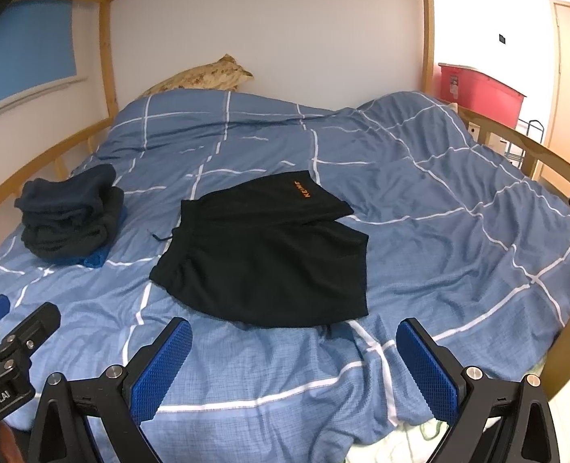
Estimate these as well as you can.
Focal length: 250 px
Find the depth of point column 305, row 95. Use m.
1.209

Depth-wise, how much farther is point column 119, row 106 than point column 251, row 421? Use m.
0.983

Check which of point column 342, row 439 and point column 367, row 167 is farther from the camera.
point column 367, row 167

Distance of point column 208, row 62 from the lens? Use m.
1.086

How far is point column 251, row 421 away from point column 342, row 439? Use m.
0.087

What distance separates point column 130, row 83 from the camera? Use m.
1.093

